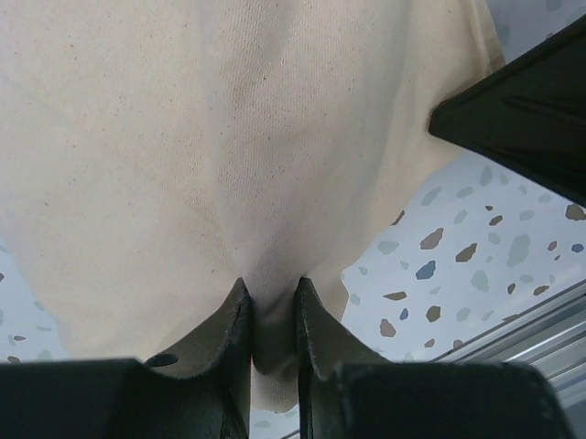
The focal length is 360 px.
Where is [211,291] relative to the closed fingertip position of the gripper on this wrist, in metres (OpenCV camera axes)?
(-0.038, 0.012, 0.040)

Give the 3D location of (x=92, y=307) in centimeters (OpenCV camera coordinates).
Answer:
(-11.3, 4.7, 19.4)

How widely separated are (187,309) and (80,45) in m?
0.132

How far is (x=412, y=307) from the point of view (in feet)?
0.935

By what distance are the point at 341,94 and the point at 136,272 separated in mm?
133

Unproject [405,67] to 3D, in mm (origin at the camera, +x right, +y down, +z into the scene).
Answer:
(43, -62, 142)

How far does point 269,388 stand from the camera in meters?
0.120

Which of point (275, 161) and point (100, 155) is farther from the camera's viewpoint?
point (100, 155)

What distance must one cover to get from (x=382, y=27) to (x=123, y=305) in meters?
0.183

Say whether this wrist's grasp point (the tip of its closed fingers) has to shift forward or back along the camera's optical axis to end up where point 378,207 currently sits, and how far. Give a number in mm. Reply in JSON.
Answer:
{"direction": "forward", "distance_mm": 23}

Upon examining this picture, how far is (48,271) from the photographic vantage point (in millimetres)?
185

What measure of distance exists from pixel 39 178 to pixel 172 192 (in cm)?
6.1

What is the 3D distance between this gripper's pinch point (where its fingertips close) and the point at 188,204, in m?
0.058

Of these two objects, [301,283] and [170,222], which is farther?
[170,222]

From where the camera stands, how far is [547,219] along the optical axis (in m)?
0.259

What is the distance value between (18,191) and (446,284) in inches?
10.96

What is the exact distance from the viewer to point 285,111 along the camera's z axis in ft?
0.423

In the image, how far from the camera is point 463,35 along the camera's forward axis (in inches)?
5.55

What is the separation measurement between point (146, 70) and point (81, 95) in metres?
0.031

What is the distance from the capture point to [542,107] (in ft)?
0.423

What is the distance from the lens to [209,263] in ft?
0.591

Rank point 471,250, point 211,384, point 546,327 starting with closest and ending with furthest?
point 211,384 < point 471,250 < point 546,327

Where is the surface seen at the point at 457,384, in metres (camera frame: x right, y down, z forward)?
(0.014, 0.015, 0.032)

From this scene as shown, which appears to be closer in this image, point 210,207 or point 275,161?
point 275,161

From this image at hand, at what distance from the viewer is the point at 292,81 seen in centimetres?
12.7

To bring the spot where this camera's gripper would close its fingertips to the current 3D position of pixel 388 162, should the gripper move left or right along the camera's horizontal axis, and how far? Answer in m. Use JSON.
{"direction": "right", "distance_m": 0.049}

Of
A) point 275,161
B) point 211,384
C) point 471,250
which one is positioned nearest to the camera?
point 211,384
